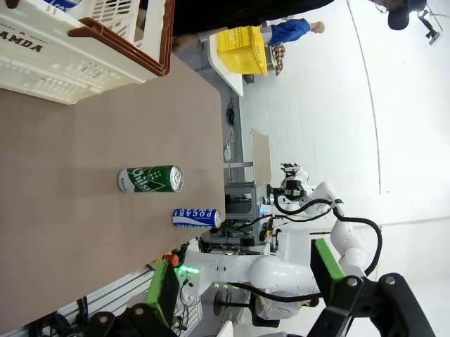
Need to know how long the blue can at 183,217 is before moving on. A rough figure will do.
14cm.
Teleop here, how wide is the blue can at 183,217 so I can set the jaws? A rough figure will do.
5cm.
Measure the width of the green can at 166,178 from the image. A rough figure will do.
5cm.
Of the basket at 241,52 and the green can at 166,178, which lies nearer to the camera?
The green can.
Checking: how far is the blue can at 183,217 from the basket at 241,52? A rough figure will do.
83cm.
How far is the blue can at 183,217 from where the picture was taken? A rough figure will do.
70cm.
